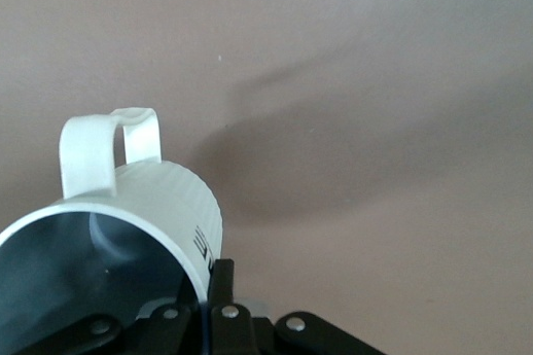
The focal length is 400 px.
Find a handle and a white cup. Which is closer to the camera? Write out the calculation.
Handle: at (86, 135), depth ≈ 13.7 cm
White cup: at (55, 276), depth ≈ 16.3 cm
Depths: 13.7 < 16.3
Closer to the camera: handle
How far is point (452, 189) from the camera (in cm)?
28.1
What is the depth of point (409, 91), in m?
0.27
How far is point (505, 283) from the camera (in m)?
0.29
